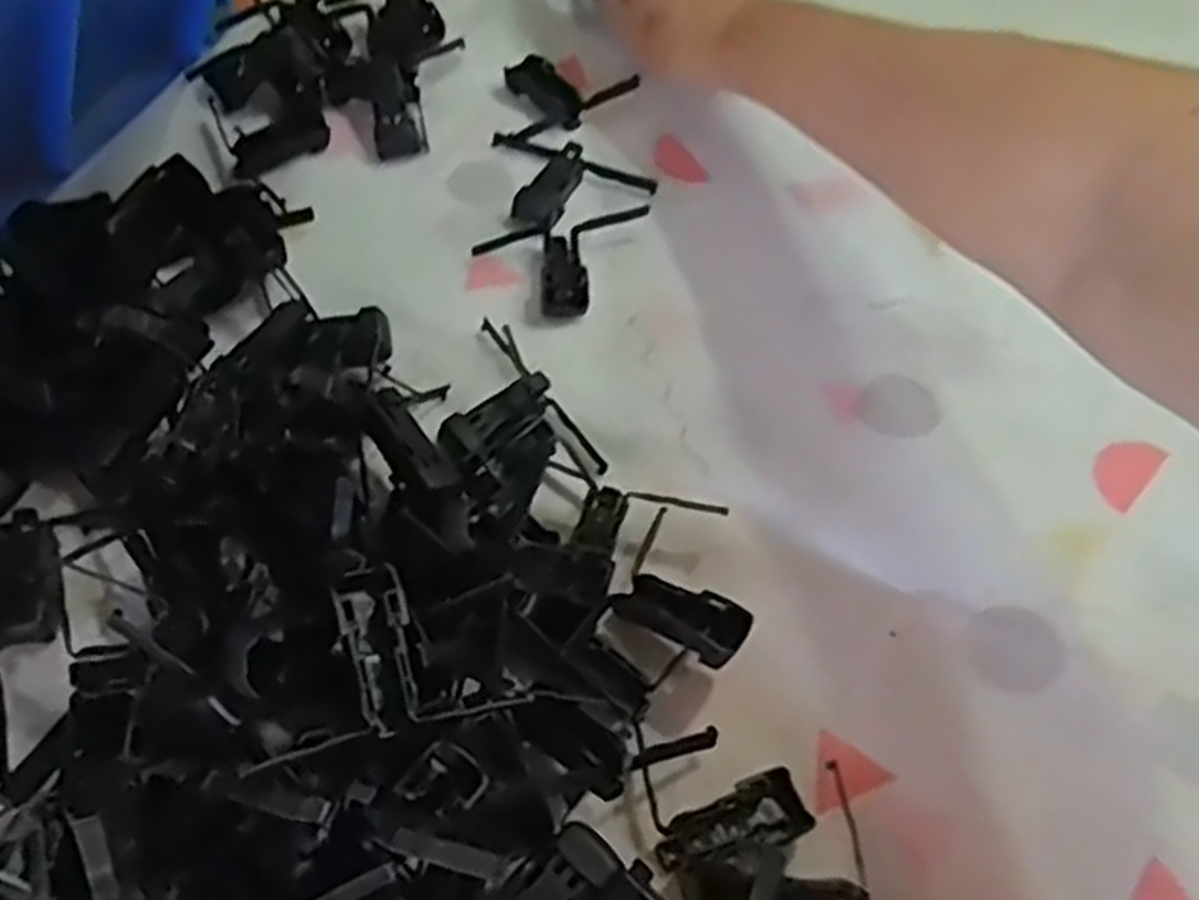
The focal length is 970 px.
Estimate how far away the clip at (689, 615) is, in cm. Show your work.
Edge pixels: (631, 579), (744, 642)
Real span: about 4.5 cm
Span in the image = sqrt((744 - 631)^2 + (642 - 579)^2) = 129 px
Depth = focal length * real span / span in the image = 970 * 4.5 / 129 = 33.8 cm
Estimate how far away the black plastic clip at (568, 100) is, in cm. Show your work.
Edge pixels: (515, 95), (640, 76)
Real span: about 6.6 cm
Span in the image = sqrt((640 - 515)^2 + (95 - 76)^2) = 126 px
Depth = focal length * real span / span in the image = 970 * 6.6 / 126 = 50.8 cm
